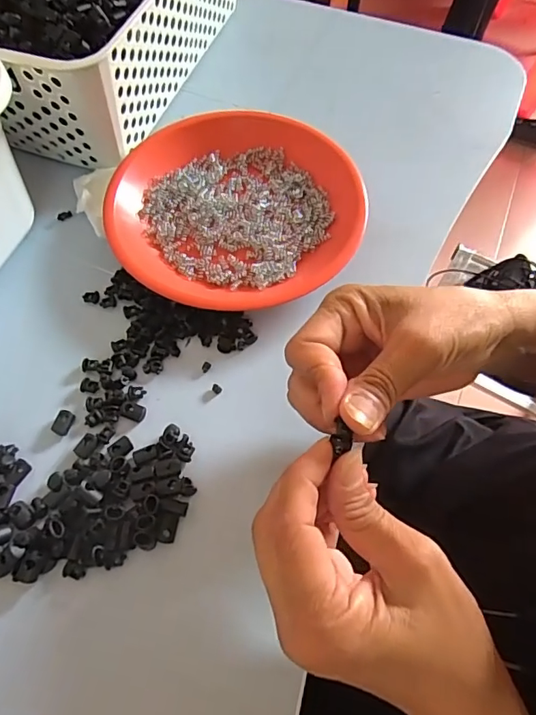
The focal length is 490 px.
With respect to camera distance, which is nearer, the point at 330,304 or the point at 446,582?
the point at 446,582

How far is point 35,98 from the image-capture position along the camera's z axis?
0.343m

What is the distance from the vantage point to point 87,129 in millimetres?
362

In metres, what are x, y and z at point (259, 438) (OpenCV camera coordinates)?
(-0.006, 0.050, 0.313)

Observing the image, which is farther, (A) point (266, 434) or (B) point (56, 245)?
(B) point (56, 245)

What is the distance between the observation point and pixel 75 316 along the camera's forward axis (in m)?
0.349

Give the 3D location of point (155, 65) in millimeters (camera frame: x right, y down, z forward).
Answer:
(-93, -242, 389)

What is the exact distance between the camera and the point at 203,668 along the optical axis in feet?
0.859

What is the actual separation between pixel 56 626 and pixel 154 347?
0.553 feet

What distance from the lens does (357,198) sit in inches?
14.63

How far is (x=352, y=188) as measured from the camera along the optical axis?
37.9cm

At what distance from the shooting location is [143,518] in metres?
0.276

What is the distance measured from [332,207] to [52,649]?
1.111 ft

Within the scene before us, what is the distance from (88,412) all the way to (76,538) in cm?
7.7

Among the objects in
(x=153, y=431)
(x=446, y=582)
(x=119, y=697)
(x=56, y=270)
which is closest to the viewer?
(x=446, y=582)

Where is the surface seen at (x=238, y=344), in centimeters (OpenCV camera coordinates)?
(-2.1, -1.0, 34.3)

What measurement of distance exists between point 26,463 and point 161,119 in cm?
32.0

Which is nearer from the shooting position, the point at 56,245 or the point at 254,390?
the point at 254,390

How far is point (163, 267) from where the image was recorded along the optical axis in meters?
0.363

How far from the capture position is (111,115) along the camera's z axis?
35.5cm

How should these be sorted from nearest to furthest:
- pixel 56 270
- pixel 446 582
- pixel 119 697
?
pixel 446 582 < pixel 119 697 < pixel 56 270

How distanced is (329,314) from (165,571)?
0.549 ft
